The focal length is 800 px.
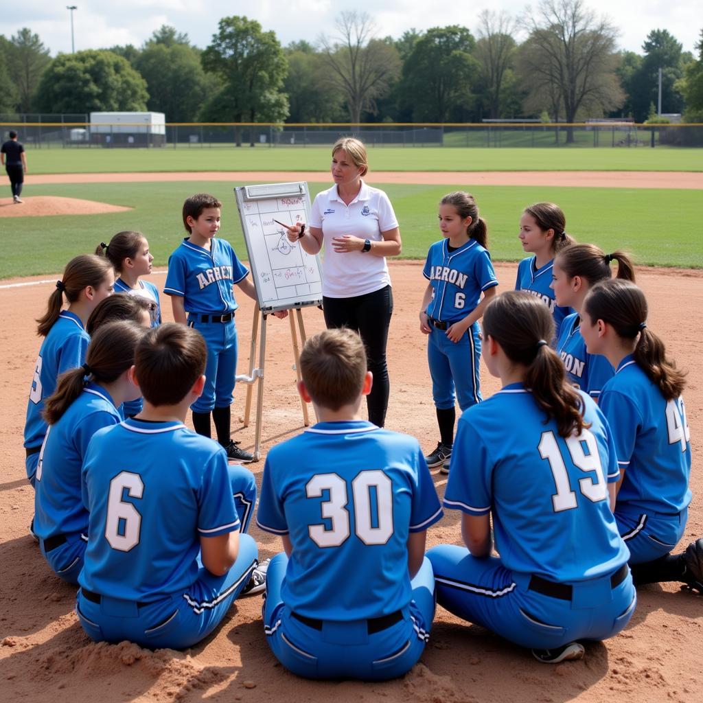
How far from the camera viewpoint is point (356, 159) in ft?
18.3

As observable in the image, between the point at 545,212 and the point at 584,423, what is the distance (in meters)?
2.57

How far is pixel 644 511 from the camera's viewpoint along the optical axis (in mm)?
3734

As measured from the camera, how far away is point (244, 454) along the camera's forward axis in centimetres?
593

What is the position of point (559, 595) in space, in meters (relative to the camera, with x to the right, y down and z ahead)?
(0.79, 0.92, 3.03)

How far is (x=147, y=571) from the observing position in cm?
312

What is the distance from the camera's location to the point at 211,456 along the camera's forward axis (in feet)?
10.3

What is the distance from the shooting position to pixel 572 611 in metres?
3.03

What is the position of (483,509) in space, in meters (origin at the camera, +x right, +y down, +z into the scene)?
(0.52, 0.63, 3.17)

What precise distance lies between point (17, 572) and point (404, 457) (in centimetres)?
242

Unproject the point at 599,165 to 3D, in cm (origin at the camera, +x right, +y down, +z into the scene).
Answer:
(1215, -909, 3919)

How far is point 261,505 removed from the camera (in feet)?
10.3

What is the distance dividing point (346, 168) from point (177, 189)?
24.1m

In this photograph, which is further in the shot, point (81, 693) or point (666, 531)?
point (666, 531)

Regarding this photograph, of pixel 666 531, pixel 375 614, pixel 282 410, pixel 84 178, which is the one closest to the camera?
pixel 375 614

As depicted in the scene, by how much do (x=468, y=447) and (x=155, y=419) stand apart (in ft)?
4.09

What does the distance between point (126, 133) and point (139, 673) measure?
63.8 meters

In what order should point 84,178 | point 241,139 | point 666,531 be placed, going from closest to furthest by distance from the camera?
1. point 666,531
2. point 84,178
3. point 241,139

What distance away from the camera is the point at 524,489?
10.0 ft

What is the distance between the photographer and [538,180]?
30.9 m

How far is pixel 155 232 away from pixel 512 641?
1500cm

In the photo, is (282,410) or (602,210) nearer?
(282,410)

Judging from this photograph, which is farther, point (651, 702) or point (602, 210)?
point (602, 210)
